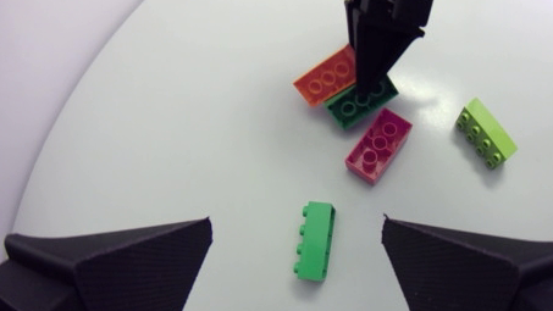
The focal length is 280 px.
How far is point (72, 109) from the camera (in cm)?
42.5
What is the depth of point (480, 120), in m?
0.206
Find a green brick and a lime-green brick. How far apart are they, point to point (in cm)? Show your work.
Green brick: pixel (316, 239), depth: about 21.0 cm
Lime-green brick: pixel (487, 134), depth: about 20.1 cm
Offset across the image: about 17.4 cm
Depth offset = 21.0 - 20.1 = 0.9 cm
Straight-line distance = sqrt(offset across the image^2 + depth offset^2) = sqrt(17.4^2 + 0.9^2) = 17.4 cm
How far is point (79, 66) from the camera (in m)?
0.457
